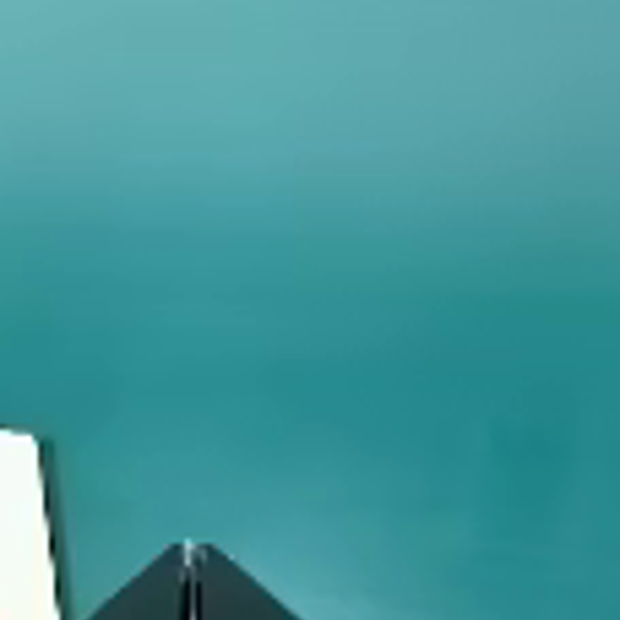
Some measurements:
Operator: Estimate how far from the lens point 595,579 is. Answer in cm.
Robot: Roughly 50 cm from the viewpoint.
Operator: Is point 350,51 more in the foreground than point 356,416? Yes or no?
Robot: No.
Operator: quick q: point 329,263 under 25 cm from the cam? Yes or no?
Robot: No.
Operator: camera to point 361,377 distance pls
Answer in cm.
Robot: The depth is 56 cm.
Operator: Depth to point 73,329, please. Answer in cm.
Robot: Roughly 61 cm.
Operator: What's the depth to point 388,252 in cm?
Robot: Estimated at 58 cm.
